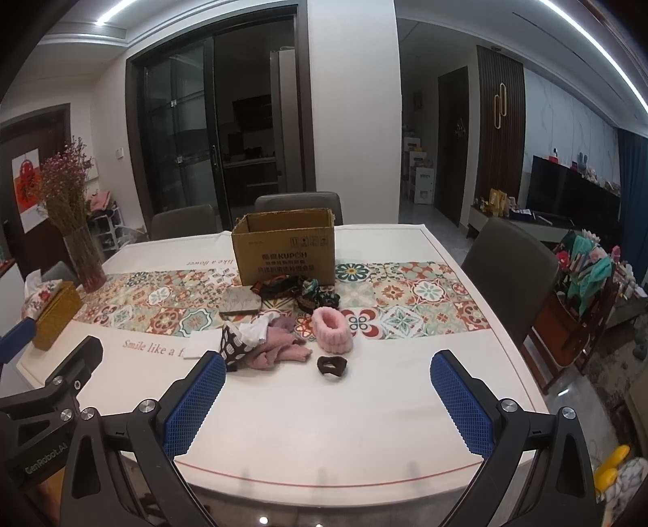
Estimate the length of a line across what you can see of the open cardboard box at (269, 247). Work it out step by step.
True size ≈ 22.8 cm
Edge pixels: (233, 248), (334, 246)
Apparent size = sqrt((334 - 233)^2 + (248 - 246)^2) = 101 px
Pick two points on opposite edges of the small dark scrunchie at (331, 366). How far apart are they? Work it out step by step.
True size ≈ 4.9 cm
Edge pixels: (316, 363), (346, 367)
Apparent size = sqrt((346 - 316)^2 + (367 - 363)^2) = 30 px
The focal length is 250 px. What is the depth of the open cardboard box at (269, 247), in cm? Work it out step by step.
Depth = focal length * true size / apparent size = 250 * 22.8 / 101 = 56.4 cm
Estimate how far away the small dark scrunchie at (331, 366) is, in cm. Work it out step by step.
Depth = focal length * true size / apparent size = 250 * 4.9 / 30 = 40.8 cm
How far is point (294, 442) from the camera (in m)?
0.289
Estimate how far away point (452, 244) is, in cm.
239.5
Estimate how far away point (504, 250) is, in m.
0.606
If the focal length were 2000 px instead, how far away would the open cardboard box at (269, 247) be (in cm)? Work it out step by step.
Depth = focal length * true size / apparent size = 2000 * 22.8 / 101 = 451.5 cm
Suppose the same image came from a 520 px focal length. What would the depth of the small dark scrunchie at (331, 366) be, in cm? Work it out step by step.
Depth = focal length * true size / apparent size = 520 * 4.9 / 30 = 84.9 cm
